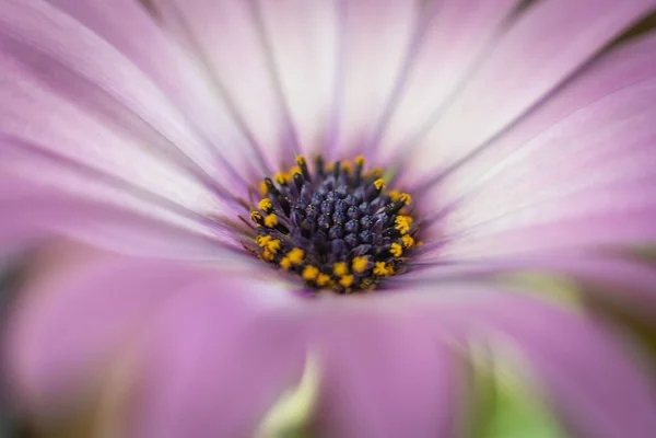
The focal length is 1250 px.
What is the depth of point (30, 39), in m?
0.081
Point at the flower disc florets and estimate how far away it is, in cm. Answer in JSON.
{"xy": [334, 226], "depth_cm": 9.5}
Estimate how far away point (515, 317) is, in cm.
6.8
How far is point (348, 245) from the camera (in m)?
0.093
